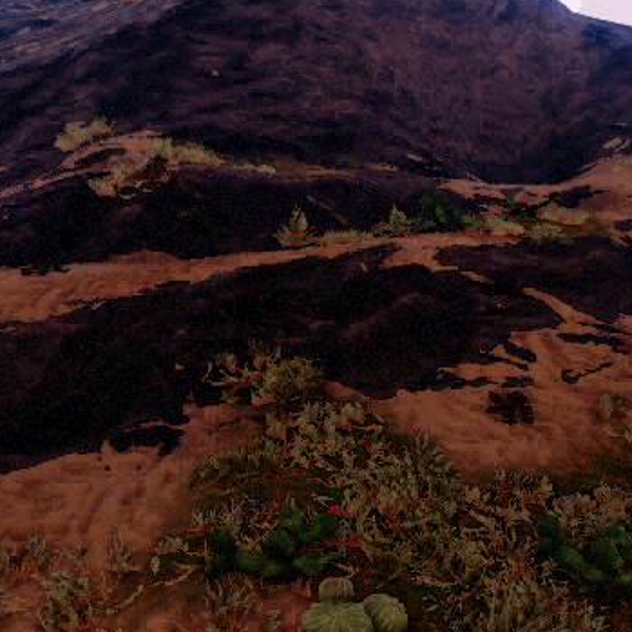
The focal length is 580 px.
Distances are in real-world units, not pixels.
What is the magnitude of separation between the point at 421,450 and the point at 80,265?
5.42 metres

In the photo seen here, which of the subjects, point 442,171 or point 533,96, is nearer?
point 442,171

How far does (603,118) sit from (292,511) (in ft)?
51.6

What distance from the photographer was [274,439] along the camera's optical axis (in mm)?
4515

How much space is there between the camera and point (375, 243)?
23.5 ft

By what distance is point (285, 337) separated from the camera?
584 centimetres

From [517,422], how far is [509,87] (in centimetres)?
1438

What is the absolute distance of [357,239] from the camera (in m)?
7.85

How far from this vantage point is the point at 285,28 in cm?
1483

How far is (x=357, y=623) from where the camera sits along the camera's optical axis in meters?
2.51

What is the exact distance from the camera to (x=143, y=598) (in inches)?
126

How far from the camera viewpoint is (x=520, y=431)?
14.9 feet

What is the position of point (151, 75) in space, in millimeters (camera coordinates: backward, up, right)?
(-13008, 5016, -3429)

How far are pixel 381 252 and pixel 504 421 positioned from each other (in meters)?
2.82

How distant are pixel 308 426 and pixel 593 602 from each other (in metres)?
2.48

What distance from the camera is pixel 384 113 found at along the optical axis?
44.3ft

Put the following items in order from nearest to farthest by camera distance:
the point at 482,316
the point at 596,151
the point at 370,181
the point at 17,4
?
the point at 482,316 → the point at 370,181 → the point at 596,151 → the point at 17,4

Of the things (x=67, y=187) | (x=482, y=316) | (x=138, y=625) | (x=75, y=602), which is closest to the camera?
(x=138, y=625)

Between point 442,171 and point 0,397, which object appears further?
point 442,171

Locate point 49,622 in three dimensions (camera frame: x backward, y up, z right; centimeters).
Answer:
(-298, -161, -138)

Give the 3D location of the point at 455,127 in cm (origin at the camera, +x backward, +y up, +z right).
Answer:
(-1509, 474, 361)

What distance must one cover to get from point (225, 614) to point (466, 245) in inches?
215

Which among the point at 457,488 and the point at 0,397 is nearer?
the point at 457,488
